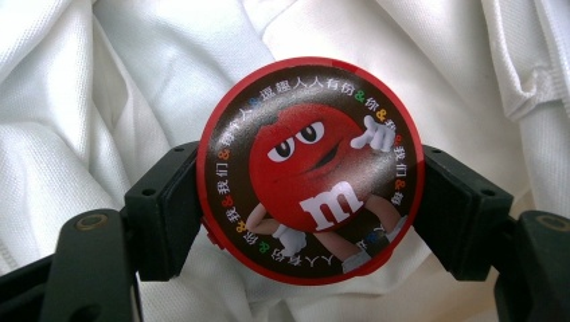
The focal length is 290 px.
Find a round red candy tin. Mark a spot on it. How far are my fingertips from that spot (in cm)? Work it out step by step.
Where the fingertips would meet: at (311, 166), depth ≈ 11.2 cm
Round red candy tin: at (309, 164), depth ≈ 7.1 cm
Ahead = object depth - fingertip depth = 7.1 - 11.2 = -4.1 cm
Right of the fingertips ≈ -0.4 cm
Down from the fingertips ≈ -0.1 cm
Straight-line distance = sqrt(ahead^2 + right^2 + down^2) = sqrt((-4.1)^2 + (-0.4)^2 + (-0.1)^2) = 4.1 cm
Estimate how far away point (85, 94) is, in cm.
11.7
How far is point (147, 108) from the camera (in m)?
0.150
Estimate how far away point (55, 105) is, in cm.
11.5
